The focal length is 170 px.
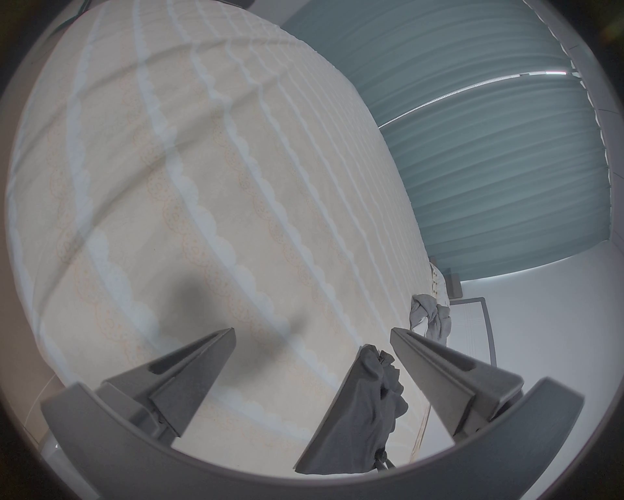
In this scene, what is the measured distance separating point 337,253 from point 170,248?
0.200m

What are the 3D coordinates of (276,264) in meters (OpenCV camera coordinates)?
(-0.034, 0.014, 0.164)

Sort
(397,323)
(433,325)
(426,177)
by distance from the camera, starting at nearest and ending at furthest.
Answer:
1. (397,323)
2. (433,325)
3. (426,177)

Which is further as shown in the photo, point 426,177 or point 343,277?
point 426,177

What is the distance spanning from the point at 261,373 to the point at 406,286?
0.526 metres

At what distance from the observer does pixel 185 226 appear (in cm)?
10.6

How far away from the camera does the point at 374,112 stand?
1123mm

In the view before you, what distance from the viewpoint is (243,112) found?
159 millimetres

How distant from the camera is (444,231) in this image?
1.314m

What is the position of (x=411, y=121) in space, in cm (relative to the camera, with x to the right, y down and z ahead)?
(80.4, -102.7, 102.1)

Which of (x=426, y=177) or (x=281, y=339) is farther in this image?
(x=426, y=177)

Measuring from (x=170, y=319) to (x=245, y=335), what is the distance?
0.060m

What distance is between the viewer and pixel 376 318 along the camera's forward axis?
0.304m

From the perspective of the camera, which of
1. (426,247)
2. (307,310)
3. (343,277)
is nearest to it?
(307,310)

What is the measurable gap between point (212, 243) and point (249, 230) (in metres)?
0.037

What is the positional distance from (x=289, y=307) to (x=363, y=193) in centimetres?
31.5

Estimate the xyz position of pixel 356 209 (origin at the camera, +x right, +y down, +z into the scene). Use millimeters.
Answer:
(89, -79, 321)

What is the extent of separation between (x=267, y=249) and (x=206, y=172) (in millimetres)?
90

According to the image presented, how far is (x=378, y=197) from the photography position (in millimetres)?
456

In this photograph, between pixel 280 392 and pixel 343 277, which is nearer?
pixel 280 392

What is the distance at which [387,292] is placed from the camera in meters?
0.367

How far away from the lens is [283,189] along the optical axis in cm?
19.1

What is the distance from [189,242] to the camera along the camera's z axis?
10.8cm
